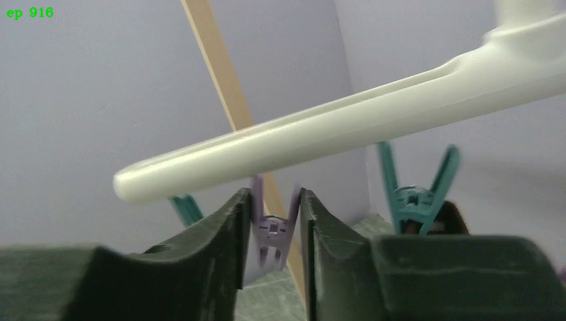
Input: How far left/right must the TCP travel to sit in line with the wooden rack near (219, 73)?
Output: 0.070 metres to the left
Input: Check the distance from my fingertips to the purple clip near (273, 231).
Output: approximately 0.019 metres
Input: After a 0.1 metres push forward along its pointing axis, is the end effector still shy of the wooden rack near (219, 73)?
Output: yes
